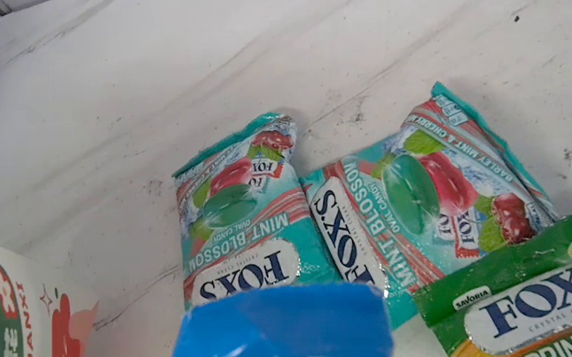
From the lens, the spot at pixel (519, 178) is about 31 cm away.
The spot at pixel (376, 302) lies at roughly 9 cm from the camera.
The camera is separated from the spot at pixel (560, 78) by 36 cm.
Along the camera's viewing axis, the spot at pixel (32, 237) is 53 cm out.
